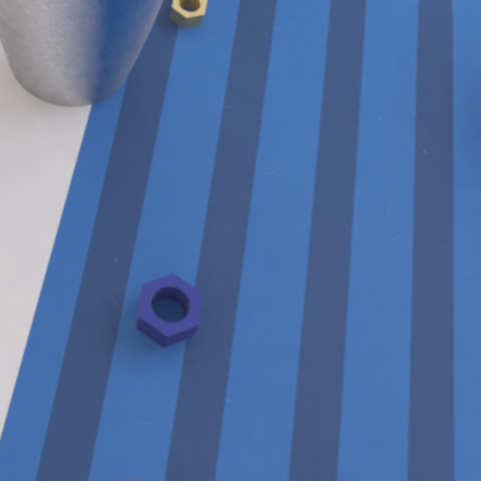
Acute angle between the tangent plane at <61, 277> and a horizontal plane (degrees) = 0
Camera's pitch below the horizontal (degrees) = 60
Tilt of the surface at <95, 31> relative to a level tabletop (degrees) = 84
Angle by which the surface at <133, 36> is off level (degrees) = 82
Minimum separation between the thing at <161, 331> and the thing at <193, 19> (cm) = 11.1
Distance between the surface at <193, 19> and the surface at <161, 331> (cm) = 13.3
